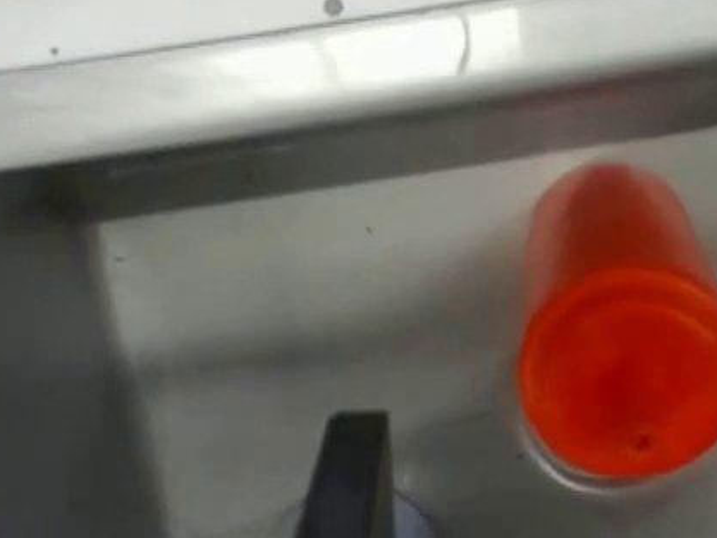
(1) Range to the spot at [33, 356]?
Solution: Depth: 25.0 cm.
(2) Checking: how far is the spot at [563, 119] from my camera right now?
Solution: Estimated at 26.3 cm.
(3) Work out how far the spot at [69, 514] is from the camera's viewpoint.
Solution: Close to 25.2 cm.
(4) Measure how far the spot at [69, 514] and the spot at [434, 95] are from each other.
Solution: Roughly 11.4 cm in a straight line.
